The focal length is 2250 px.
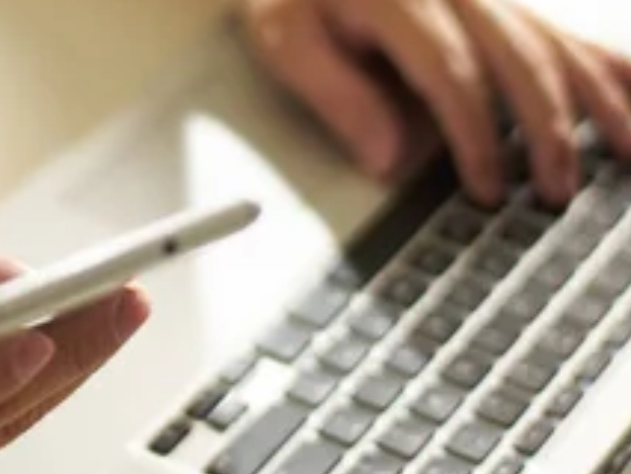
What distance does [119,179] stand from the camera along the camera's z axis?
0.92 m

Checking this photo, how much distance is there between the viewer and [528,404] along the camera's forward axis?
2.62 ft

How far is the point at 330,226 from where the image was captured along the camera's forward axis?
2.95 feet

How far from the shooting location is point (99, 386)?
818 mm

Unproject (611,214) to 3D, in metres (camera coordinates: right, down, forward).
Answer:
(0.11, -0.01, 0.89)

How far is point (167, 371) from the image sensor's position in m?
0.82

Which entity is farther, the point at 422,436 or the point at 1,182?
the point at 1,182

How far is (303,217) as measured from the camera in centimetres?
90

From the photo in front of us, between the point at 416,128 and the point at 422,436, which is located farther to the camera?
the point at 416,128

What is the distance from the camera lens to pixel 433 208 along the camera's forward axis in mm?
906

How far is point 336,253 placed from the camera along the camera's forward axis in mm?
880

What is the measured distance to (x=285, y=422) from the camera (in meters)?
0.79

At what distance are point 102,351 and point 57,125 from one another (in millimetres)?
304

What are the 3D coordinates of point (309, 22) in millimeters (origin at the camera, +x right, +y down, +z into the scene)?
(-2, -93, 974)

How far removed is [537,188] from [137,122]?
0.17 meters

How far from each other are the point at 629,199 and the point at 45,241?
23cm

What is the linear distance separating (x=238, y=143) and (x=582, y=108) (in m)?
0.14

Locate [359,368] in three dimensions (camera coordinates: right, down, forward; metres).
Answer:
(0.02, 0.05, 0.81)

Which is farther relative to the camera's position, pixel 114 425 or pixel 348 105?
pixel 348 105

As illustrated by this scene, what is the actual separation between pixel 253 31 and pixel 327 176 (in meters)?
0.10
